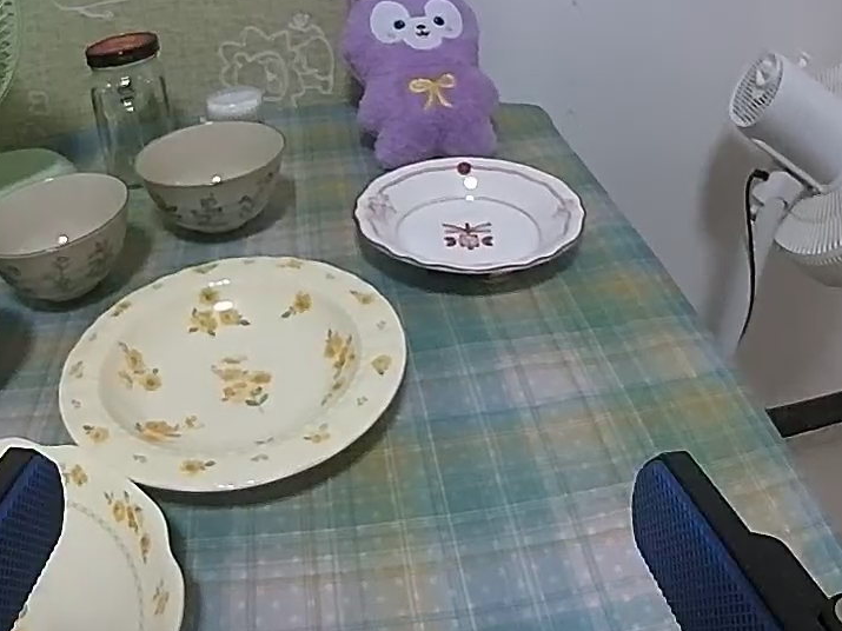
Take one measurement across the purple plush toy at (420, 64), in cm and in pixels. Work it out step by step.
Real size: about 11.9 cm
Edges: (359, 79), (478, 50)
Size in pixels = sqrt((478 - 359)^2 + (79 - 50)^2) = 122 px
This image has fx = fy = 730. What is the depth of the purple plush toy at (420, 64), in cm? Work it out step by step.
Distance from the camera = focal length * real size / size in pixels = 730 * 11.9 / 122 = 71.2 cm
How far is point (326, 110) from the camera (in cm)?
79.8
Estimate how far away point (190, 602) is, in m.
0.312
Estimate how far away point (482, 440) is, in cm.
39.0
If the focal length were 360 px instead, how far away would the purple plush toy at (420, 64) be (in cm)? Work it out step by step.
Distance from the camera = focal length * real size / size in pixels = 360 * 11.9 / 122 = 35.1 cm
